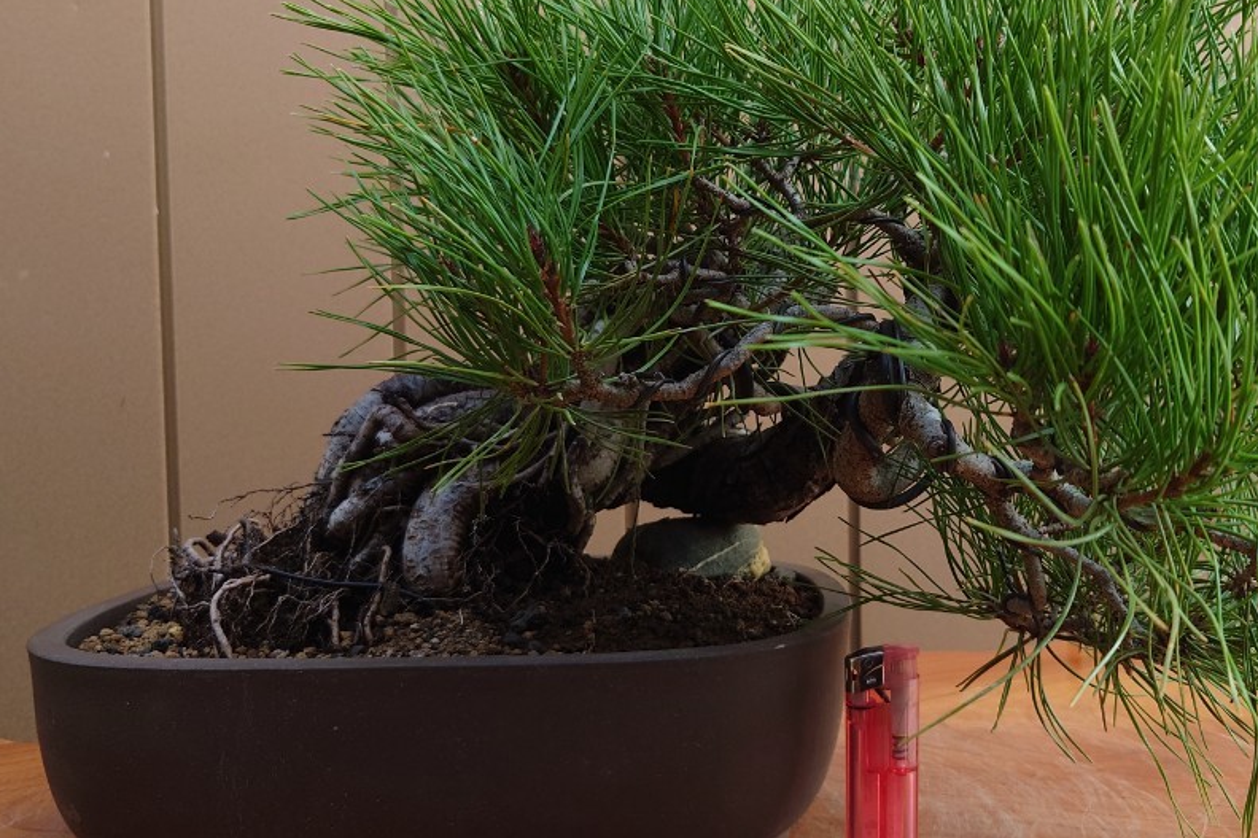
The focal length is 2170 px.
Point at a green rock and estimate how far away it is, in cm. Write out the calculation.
Position in the image: (697, 547)
Edges: (619, 541), (767, 554)
Size in pixels = sqrt((767 - 619)^2 + (554 - 541)^2) = 149 px
Physical size ≈ 5.6 cm
Depth = focal length * physical size / size in pixels = 2170 * 5.6 / 149 = 81.6 cm
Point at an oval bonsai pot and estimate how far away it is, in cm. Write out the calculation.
Position in the image: (439, 760)
Edges: (50, 765), (829, 754)
Size in pixels = sqrt((829 - 50)^2 + (765 - 754)^2) = 779 px
Physical size ≈ 25.1 cm
Depth = focal length * physical size / size in pixels = 2170 * 25.1 / 779 = 69.9 cm
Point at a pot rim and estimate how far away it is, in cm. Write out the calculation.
Position in the image: (360, 662)
Edges: (27, 651), (851, 605)
Size in pixels = sqrt((851 - 27)^2 + (651 - 605)^2) = 825 px
Physical size ≈ 27.4 cm
Depth = focal length * physical size / size in pixels = 2170 * 27.4 / 825 = 72.1 cm
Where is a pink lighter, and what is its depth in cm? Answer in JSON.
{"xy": [881, 767], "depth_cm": 72.5}
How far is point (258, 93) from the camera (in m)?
1.080
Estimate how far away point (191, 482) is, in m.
1.096
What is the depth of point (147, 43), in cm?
106.5
